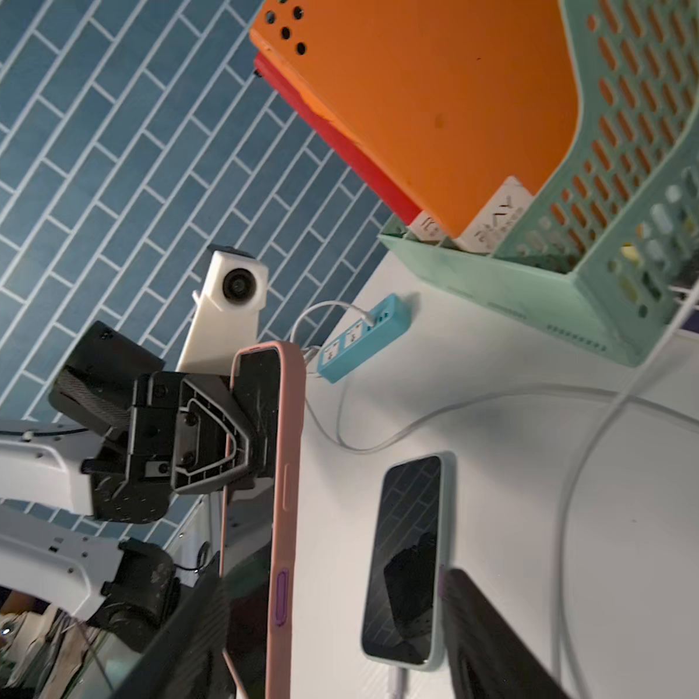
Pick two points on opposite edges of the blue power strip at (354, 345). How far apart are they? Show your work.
Real span ≈ 15.5 cm
Opposite edges: (319, 373), (407, 306)
Span in pixels = √((407 - 319)² + (373 - 306)²) = 111 px
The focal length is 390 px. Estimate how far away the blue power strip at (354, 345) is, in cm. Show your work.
Depth = focal length × real span / span in pixels = 390 × 15.5 / 111 = 54.5 cm
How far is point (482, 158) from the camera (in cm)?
30.6
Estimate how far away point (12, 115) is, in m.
0.540
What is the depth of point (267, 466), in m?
0.183
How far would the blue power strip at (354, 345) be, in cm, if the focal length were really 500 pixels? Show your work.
Depth = focal length × real span / span in pixels = 500 × 15.5 / 111 = 69.8 cm
